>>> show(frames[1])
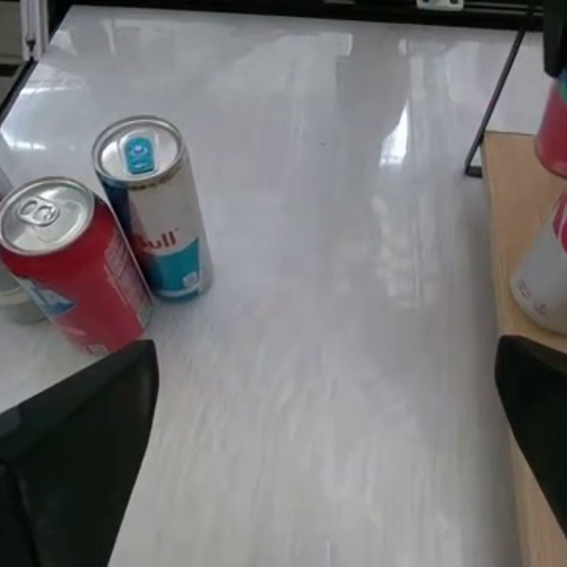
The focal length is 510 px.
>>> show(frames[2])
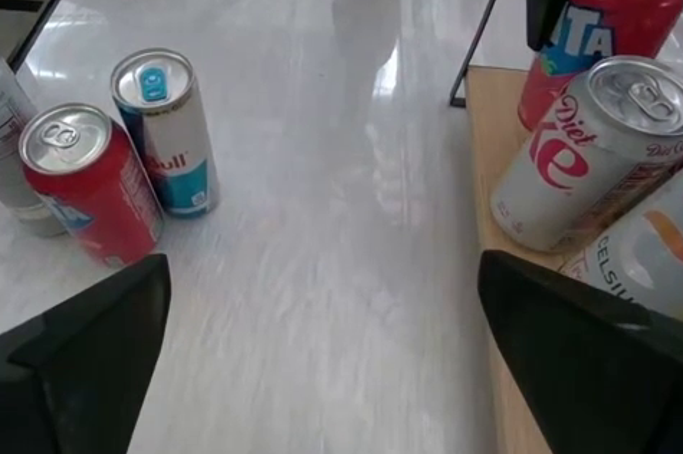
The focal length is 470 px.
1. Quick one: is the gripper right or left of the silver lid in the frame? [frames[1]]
right
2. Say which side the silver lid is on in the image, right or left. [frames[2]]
left
